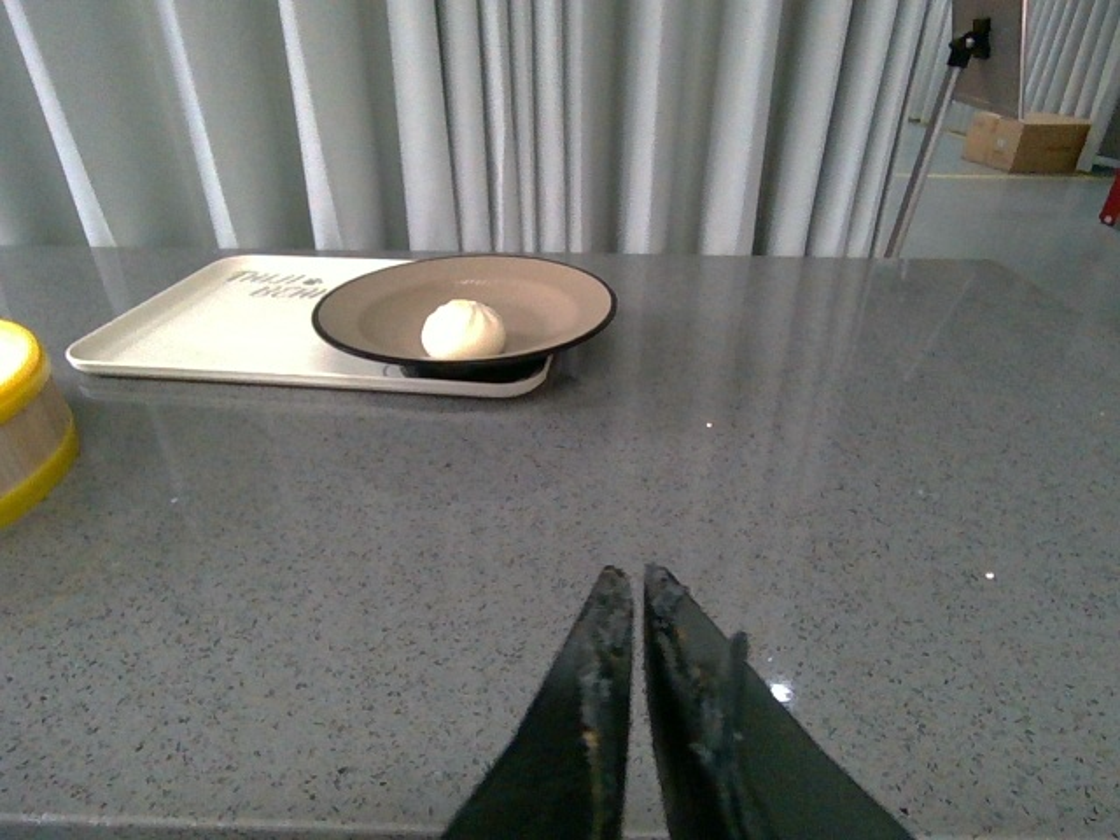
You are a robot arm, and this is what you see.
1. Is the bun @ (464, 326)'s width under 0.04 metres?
No
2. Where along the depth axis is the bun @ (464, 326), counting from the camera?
Around 466 millimetres
